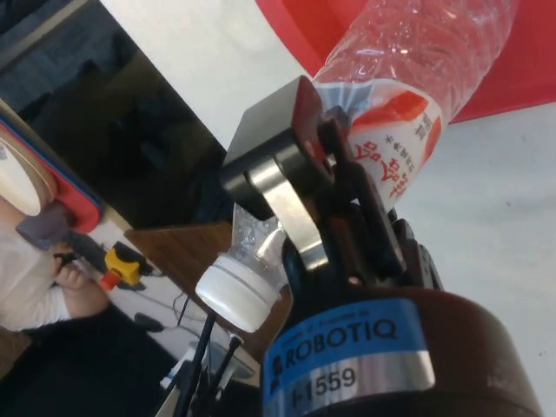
Query: closest to cam between pixel <82, 186> and pixel <186, 201>?
Result: Pixel <82, 186>
Query: Let me know the depth of pixel <430, 174>.
Result: About 1.5 ft
Query: What is the distance between the camera and pixel <19, 248>?
Result: About 5.6 ft
Query: Range to pixel <98, 65>?
Result: About 5.4 ft
